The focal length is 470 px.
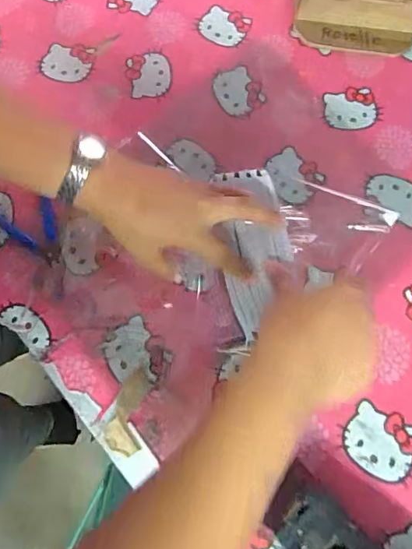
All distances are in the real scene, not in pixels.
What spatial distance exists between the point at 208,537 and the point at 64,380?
33.8cm

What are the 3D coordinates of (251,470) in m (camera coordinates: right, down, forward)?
(0.025, 0.110, 0.332)

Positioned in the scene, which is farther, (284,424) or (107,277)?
(107,277)

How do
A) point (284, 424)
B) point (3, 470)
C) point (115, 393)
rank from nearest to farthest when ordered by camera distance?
point (284, 424)
point (115, 393)
point (3, 470)

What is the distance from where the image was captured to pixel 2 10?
669 millimetres

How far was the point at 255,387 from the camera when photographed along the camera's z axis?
34.8 cm

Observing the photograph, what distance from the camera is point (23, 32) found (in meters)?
0.663

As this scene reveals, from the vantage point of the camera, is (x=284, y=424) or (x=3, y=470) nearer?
(x=284, y=424)

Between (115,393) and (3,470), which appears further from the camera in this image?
(3,470)

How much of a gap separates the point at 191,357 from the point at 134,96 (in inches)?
14.94

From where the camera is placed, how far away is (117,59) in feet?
2.202

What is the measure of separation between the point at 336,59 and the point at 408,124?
0.146 metres

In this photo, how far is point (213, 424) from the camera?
34.9cm

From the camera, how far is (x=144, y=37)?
26.52 inches

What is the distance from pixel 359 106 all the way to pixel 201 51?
0.840 ft

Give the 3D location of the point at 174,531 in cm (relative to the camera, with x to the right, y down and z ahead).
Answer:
(-2.2, 14.0, 32.3)

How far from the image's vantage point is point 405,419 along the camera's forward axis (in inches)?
24.85

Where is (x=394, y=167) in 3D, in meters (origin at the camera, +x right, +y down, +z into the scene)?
(0.266, -0.165, 0.673)

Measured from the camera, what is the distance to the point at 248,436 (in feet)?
1.111

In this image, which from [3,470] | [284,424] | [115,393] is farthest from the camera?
[3,470]

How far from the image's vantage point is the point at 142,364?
0.620 metres

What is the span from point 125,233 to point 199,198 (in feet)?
0.230

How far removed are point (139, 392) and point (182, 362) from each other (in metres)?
0.062
